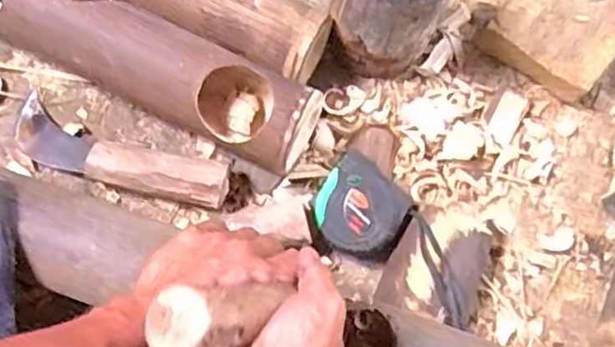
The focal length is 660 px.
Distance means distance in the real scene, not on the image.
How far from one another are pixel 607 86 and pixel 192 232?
0.443 metres

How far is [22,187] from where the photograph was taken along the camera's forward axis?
50.4cm

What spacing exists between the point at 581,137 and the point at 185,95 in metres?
0.381

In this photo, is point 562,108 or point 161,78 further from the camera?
point 562,108

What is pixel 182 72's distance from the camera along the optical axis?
0.561m

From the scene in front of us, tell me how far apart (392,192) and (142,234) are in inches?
8.44

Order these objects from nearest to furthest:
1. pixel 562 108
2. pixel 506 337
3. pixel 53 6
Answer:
pixel 53 6
pixel 506 337
pixel 562 108

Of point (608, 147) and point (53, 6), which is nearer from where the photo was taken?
point (53, 6)

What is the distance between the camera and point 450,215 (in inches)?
22.53

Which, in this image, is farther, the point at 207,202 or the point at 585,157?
the point at 585,157

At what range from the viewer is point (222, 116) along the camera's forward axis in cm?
60.5

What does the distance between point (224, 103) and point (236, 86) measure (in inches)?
0.77

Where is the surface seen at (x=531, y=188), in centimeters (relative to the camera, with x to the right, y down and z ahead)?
(21.1, 1.5, 63.1)

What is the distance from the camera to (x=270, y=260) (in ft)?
1.610

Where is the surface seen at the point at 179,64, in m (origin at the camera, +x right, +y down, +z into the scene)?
(-0.109, -0.093, 0.560)

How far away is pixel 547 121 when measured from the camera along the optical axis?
0.648 metres

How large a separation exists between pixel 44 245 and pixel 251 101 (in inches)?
8.68

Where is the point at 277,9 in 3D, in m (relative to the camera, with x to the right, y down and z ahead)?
(-0.027, -0.146, 0.586)

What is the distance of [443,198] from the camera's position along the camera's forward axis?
2.046ft

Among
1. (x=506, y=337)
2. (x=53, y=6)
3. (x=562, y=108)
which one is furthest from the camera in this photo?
(x=562, y=108)

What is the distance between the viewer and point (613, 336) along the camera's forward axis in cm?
52.7

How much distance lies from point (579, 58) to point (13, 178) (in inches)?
20.06

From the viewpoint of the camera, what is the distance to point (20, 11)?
58.3cm
